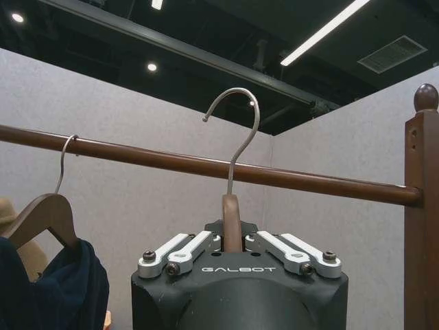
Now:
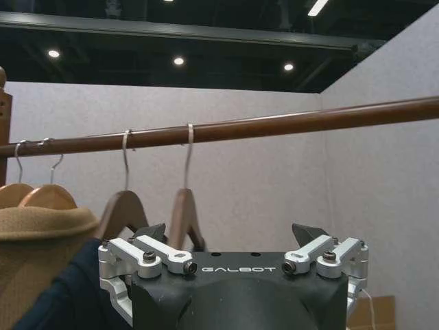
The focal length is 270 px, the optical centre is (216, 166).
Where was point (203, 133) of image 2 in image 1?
[146, 158]
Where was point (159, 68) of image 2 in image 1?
[130, 68]
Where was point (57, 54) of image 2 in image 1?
[21, 19]
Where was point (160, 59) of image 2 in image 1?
[133, 59]
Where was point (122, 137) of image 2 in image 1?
[65, 140]
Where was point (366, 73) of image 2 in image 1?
[315, 130]
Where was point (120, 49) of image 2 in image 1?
[94, 37]
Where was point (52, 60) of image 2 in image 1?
[14, 23]
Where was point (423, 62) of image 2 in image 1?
[359, 134]
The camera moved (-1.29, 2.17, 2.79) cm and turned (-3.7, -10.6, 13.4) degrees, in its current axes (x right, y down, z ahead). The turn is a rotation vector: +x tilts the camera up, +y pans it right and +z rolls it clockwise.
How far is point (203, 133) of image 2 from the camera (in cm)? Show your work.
Same point in image 1: (146, 158)
Lens distortion: small
Corrected for the turn = (146, 158) rotated by (3.7, 10.6, -13.4) degrees = (195, 151)
Parallax in y = 151 - 133 = 18 px
Pixels from centre = 151 - 166 = -15 px
Depth = (focal length * move down - pixels from centre * move ahead) / parallax = (270 * 2.17 - (-15) * 2.79) / 18 = (585.9 - (-41.85)) / 18 = 627.75 / 18 = 34.9 cm
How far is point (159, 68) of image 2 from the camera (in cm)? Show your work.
Same point in image 1: (130, 68)
Lens distortion: small
Corrected for the turn = (130, 68) rotated by (3.7, 10.6, -13.4) degrees = (159, 70)
Parallax in y = 70 - 68 = 2 px, too small to triangulate
Depth by eye ~ 494.4 cm
